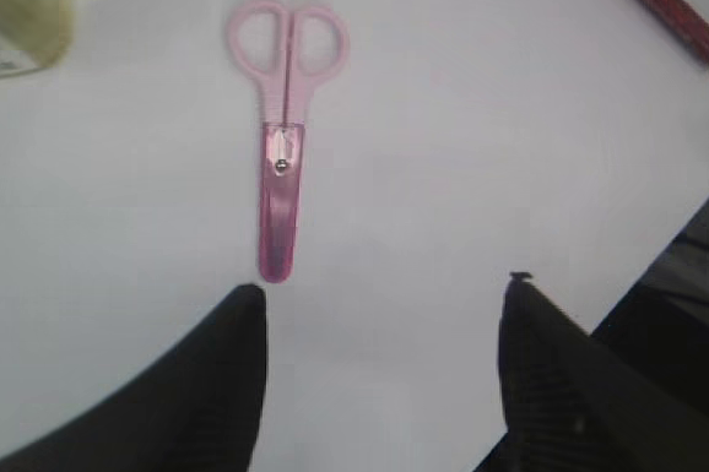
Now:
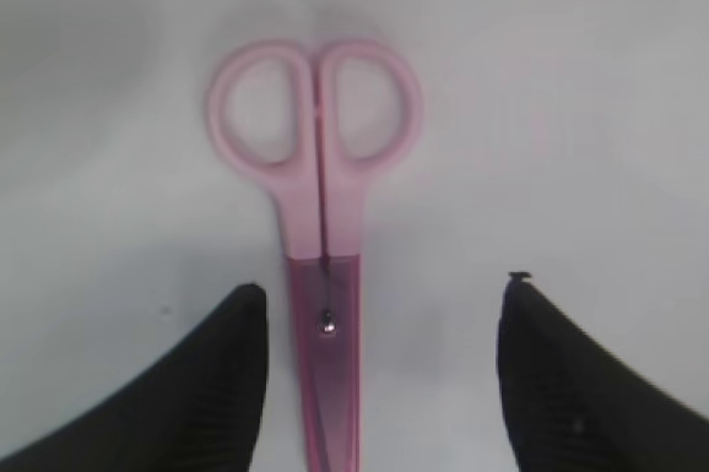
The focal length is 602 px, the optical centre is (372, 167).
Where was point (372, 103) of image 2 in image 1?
[320, 42]
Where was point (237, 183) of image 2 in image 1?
[239, 76]
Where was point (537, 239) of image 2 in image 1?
[409, 136]
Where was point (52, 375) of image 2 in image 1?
[110, 176]
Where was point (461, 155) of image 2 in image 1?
[368, 79]
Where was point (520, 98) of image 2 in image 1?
[403, 52]
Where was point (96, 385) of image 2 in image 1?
[135, 187]
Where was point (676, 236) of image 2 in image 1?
[490, 146]
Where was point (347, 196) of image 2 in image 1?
[301, 91]
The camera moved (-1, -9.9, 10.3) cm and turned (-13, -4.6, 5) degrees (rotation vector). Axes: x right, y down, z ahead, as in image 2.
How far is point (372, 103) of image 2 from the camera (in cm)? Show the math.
In image 1: (320, 42)
Lens distortion: small
Corrected for the turn = (320, 42) rotated by (13, 4.6, -5) degrees = (349, -106)
Disparity in y = -106 - 103 = -209 px
Pixels from centre = -106 - 167 = -273 px
Depth = (focal length * move down - pixels from centre * move ahead) / disparity = (602 * (-9.9) - (-273) * 10.3) / (-209) = (-5959.8 - (-2811.9)) / (-209) = -3147.9 / (-209) = 15.1 cm
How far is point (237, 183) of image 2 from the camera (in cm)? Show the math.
In image 1: (239, 76)
Lens distortion: small
Corrected for the turn = (239, 76) rotated by (13, 4.6, -5) degrees = (269, -58)
Disparity in y = -58 - 183 = -241 px
Pixels from centre = -58 - 167 = -225 px
Depth = (focal length * move down - pixels from centre * move ahead) / disparity = (602 * (-9.9) - (-225) * 10.3) / (-241) = (-5959.8 - (-2317.5)) / (-241) = -3642.3 / (-241) = 15.1 cm
